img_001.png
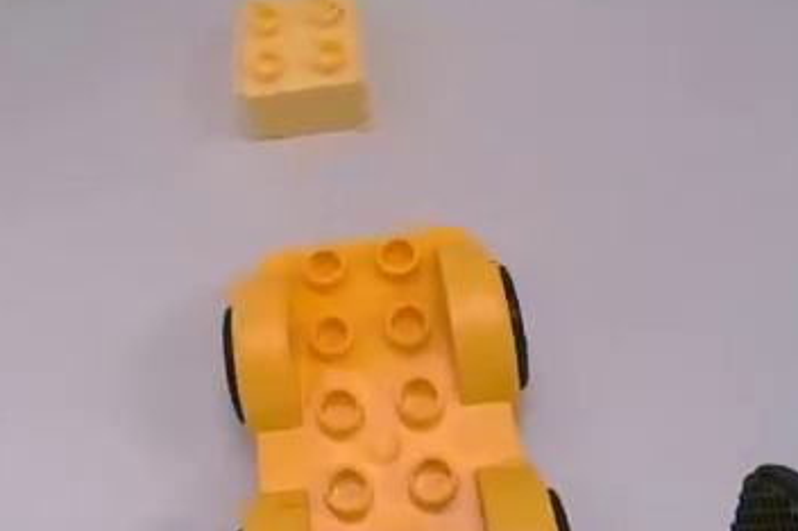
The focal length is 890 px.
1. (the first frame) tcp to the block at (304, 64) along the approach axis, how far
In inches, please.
6.0
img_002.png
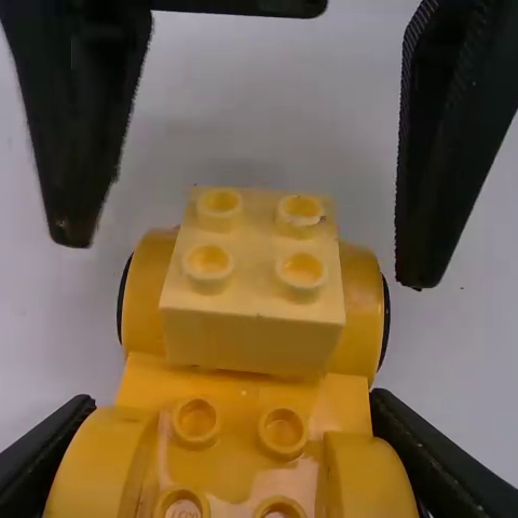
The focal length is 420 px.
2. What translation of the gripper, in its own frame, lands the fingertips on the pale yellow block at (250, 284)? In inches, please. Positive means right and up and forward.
0.1, 1.4, -0.2
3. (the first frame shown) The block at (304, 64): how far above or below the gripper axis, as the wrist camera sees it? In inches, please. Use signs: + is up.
0.1
